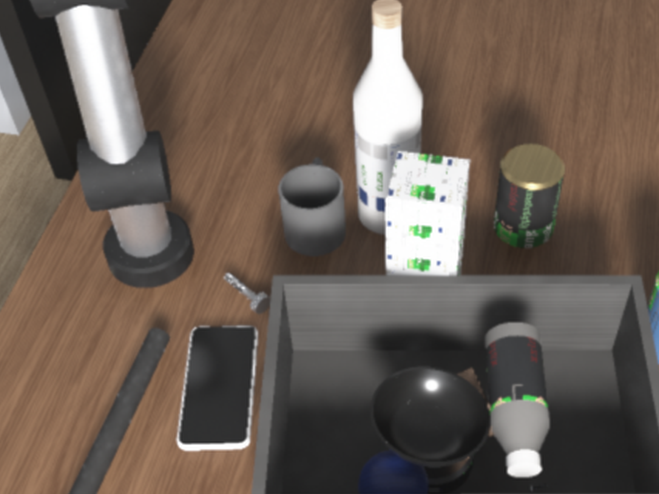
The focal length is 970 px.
(1) Depth to the bolt near (256,300), please. Measure in mm. Just the number.
Solution: 1114
(2) Determine whether the bowl near (429,416) is positioned farther from the camera than the can near (528,195).
Solution: no
(3) Is pixel (118,224) or is pixel (616,468) the farther one from the camera?
Solution: pixel (118,224)
(4) Measure how far pixel (258,473) and the bowl near (429,416) are from each other. Measure in mm. Just the number.
Solution: 181
(5) Between pixel (608,232) and the bottle near (517,394), what's the distance (mm)? Just the number.
Solution: 381
(6) what depth is the bottle near (517,394) at
Measure in mm. Just the number.
Solution: 880
(7) Figure out whether pixel (608,232) or pixel (258,473) is nearer the camera.
Solution: pixel (258,473)
(8) Straight-line distance, the bolt near (256,300) to pixel (344,13) (mm)? Just the number.
Solution: 573
